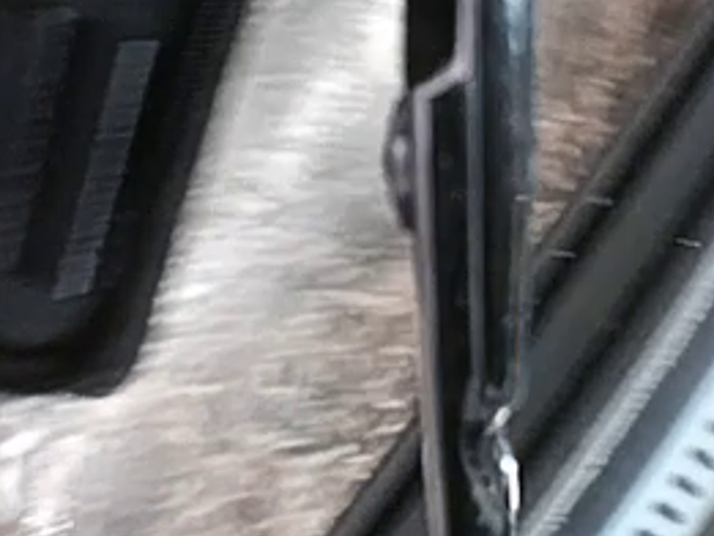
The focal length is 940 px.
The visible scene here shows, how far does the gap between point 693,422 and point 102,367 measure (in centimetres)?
19.1

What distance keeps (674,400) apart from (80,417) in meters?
0.180

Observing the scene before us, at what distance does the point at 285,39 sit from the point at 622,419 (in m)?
0.155

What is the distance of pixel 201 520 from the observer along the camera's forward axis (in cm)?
23.6

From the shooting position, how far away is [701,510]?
1.001 ft

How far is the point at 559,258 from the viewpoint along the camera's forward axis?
0.257 metres

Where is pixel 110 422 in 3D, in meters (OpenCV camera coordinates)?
(-0.059, 0.038, 0.220)

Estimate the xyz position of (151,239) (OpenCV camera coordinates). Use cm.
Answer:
(-4.4, -0.6, 19.8)

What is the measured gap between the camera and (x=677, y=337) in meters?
0.280

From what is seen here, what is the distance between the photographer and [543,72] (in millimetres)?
248

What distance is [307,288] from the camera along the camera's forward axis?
0.231 m

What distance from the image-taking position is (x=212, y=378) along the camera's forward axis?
0.227 m

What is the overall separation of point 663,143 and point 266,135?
0.119m

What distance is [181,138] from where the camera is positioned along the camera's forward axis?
194mm

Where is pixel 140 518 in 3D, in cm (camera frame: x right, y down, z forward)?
(-5.5, 6.3, 22.9)

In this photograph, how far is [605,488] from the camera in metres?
0.284
